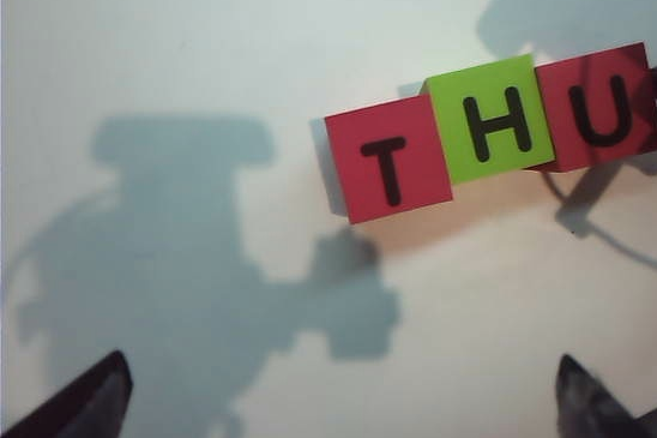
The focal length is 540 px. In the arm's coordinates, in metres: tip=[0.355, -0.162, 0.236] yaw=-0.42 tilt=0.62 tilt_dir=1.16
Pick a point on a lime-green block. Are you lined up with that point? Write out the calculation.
Lime-green block: at (470, 97)
Spot straight below the gripper: (376, 269)
Error right in the picture: about 0.042 m
Error up in the picture: about 0.083 m
Picture right, in the arm's axes = (cos(yaw), sin(yaw)) = (cos(-0.42), sin(-0.42)) = (0.913, -0.408)
Picture up, in the arm's axes = (-sin(yaw), cos(yaw)) = (0.408, 0.913)
Move = error right * picture right + error up * picture up = 0.042 * (0.913, -0.408) + 0.083 * (0.408, 0.913) = (0.072, 0.059) m
Target = tip + move = (0.355, -0.162) + (0.072, 0.059) = (0.427, -0.103) m
Distance to move = sqrt(0.072^2 + 0.059^2) = 0.093 m
Lined up (within 0.02 m)? 0.093 >= 0.02, so no
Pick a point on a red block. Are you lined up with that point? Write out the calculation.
Red block: at (385, 145)
Spot straight below the gripper: (376, 269)
Error right in the picture: about 0.003 m
Error up in the picture: about 0.059 m
Picture right, in the arm's axes = (cos(yaw), sin(yaw)) = (cos(-0.42), sin(-0.42)) = (0.913, -0.408)
Picture up, in the arm's axes = (-sin(yaw), cos(yaw)) = (0.408, 0.913)
Move = error right * picture right + error up * picture up = 0.003 * (0.913, -0.408) + 0.059 * (0.408, 0.913) = (0.027, 0.053) m
Target = tip + move = (0.355, -0.162) + (0.027, 0.053) = (0.382, -0.109) m
Distance to move = sqrt(0.027^2 + 0.053^2) = 0.059 m
Lined up (within 0.02 m)? 0.059 >= 0.02, so no
